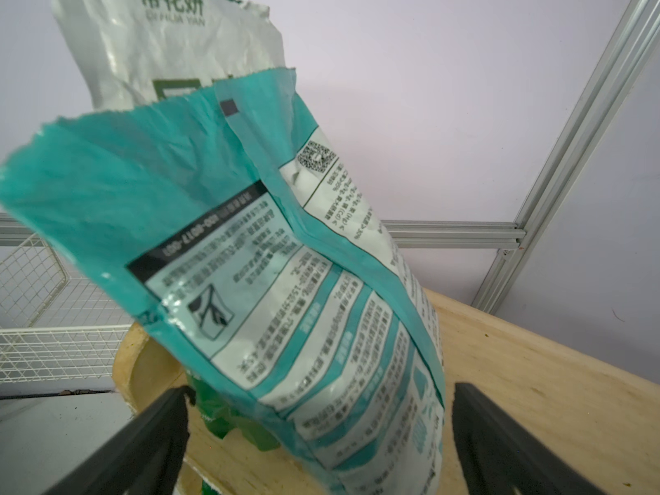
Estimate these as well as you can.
Prompt: Need the left-right offset of the tall dark green fertilizer bag at (194,194) wrt the fingertips. Use a full sentence.
Response: Measured left/right from the fingertips, the tall dark green fertilizer bag at (194,194) sits 4 centimetres left.

Prompt: How far is the tall dark green fertilizer bag at (194,194) beyond where the jaws currently end, along the gripper axis? Use a full sentence.
Response: The approach-axis offset between the TCP and the tall dark green fertilizer bag at (194,194) is 2 centimetres.

